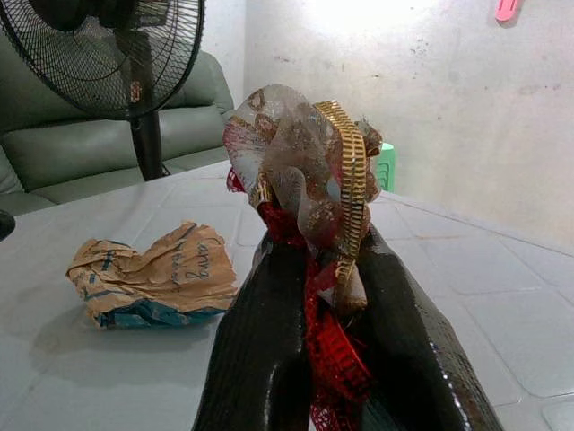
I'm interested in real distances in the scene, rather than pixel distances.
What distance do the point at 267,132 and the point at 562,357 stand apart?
0.318m

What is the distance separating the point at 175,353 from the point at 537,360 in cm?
26.8

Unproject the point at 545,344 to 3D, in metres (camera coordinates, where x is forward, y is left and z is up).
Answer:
(0.290, -0.209, -0.105)

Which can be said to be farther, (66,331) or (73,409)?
(66,331)

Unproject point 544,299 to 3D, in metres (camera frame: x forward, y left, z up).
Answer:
(0.345, -0.249, -0.083)

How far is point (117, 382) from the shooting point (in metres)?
0.231

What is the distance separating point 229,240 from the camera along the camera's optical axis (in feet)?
1.332

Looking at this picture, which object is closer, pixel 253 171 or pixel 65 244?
pixel 253 171

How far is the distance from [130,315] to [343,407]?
0.779 feet

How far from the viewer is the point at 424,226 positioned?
0.473 m

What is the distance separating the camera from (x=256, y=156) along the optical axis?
3.32 inches

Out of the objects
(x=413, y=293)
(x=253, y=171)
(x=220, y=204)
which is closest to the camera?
(x=413, y=293)

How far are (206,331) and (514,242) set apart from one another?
1.268 ft

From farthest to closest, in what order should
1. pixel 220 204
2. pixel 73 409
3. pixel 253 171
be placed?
1. pixel 220 204
2. pixel 73 409
3. pixel 253 171

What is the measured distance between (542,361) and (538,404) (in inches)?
1.81

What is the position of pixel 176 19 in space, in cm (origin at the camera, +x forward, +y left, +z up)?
(58.9, 17.6, 31.4)

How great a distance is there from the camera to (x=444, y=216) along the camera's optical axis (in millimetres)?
505

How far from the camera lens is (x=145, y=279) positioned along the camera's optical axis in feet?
0.928

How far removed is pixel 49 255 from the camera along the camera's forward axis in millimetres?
361

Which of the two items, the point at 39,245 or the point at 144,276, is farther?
the point at 39,245

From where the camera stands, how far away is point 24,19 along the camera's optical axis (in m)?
0.608

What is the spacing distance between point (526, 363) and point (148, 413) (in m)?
0.266

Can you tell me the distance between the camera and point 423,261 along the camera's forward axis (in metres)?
0.394
